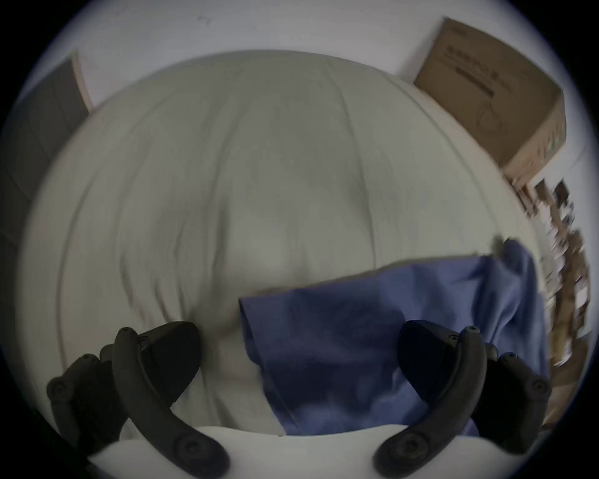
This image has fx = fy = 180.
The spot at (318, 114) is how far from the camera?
The spot at (318, 114) sits about 136 millimetres away.
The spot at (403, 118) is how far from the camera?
The spot at (403, 118) sits about 170 millimetres away.
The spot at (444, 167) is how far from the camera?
The spot at (444, 167) sits about 138 millimetres away.
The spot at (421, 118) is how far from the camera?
The spot at (421, 118) sits about 196 millimetres away.
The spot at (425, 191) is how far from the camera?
The spot at (425, 191) sits about 123 millimetres away.
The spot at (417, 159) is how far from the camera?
The spot at (417, 159) sits about 133 millimetres away.
